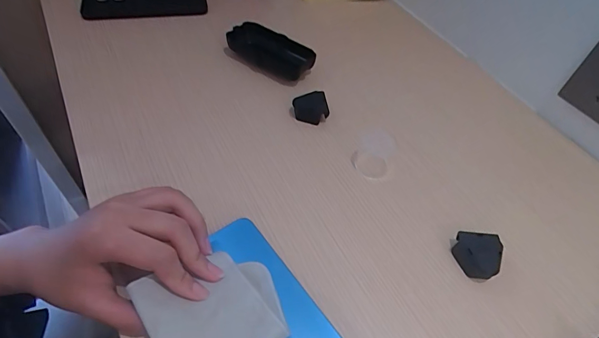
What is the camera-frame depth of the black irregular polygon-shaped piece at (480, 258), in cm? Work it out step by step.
Edge pixels: (450, 251), (503, 251)
Real size across the line of sight ≈ 4.4 cm
Size in pixels = 503 - 450 = 53 px
Focal length ≈ 370 px
Distance = focal length * real size / size in pixels = 370 * 4.4 / 53 = 30.7 cm
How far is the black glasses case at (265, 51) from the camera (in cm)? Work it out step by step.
Edge pixels: (227, 32), (310, 69)
Real size across the line of sight ≈ 11.5 cm
Size in pixels = sqrt((310 - 227)^2 + (69 - 32)^2) = 91 px
Distance = focal length * real size / size in pixels = 370 * 11.5 / 91 = 46.8 cm
